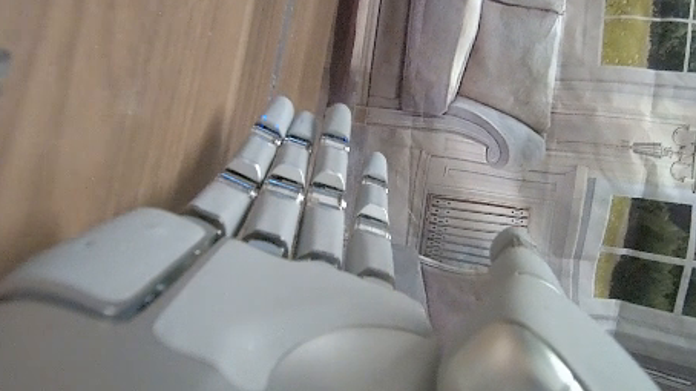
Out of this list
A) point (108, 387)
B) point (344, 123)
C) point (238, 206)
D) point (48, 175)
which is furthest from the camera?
point (344, 123)

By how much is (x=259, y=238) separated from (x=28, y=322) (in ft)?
0.151

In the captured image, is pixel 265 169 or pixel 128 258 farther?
pixel 265 169

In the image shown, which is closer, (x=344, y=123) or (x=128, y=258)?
(x=128, y=258)

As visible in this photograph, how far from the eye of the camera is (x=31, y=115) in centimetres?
6.6

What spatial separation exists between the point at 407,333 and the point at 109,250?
0.056m

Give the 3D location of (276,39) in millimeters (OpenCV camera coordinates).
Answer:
(-31, -64, 149)

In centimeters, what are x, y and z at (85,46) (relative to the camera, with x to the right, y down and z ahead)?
(-5.4, -2.8, 7.2)

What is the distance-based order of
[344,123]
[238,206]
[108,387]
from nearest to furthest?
[108,387]
[238,206]
[344,123]

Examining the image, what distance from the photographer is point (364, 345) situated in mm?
63

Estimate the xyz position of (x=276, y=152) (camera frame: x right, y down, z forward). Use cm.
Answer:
(-2.3, -1.3, 11.5)

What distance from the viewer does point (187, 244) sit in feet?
0.230

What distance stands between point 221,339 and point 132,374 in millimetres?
12

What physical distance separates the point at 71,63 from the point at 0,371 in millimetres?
52

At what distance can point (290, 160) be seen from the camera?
4.41 inches

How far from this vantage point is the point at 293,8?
15.8 cm

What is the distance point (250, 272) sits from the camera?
0.069m

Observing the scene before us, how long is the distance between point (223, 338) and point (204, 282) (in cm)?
1.1

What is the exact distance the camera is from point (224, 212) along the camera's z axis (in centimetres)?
9.1

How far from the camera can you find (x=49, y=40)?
0.217 ft

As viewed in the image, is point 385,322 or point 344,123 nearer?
point 385,322

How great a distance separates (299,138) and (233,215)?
37 millimetres

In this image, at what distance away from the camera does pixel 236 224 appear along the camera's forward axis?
93mm
